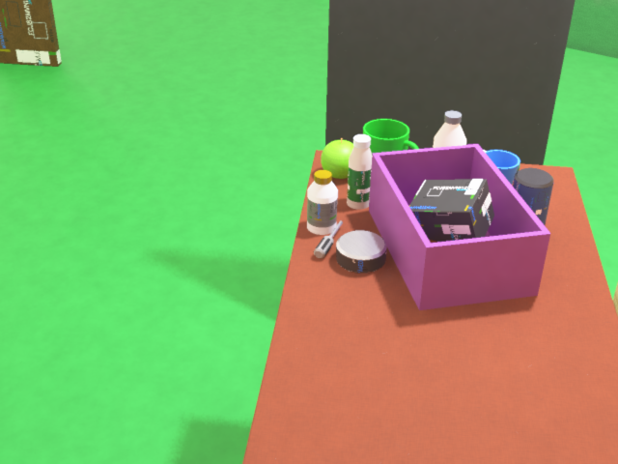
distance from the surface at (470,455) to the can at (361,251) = 0.42 m
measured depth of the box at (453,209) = 1.32 m
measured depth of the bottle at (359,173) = 1.51 m
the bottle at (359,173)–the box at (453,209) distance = 0.24 m
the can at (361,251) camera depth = 1.38 m
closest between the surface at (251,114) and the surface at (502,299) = the surface at (502,299)
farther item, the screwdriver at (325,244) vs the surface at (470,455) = the screwdriver at (325,244)
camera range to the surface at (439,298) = 1.30 m
